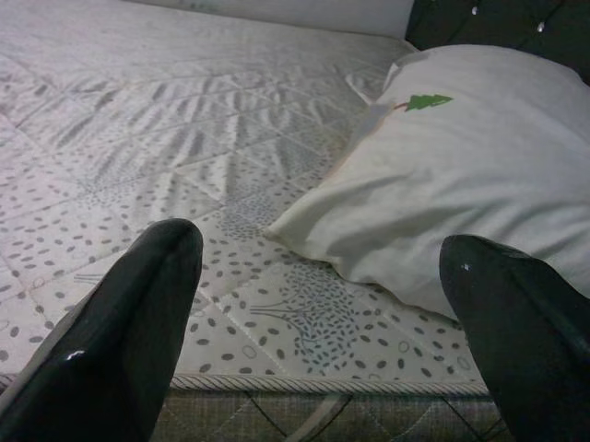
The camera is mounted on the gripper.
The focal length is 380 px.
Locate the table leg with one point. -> I can't see the table leg here.
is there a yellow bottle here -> No
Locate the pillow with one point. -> 460,175
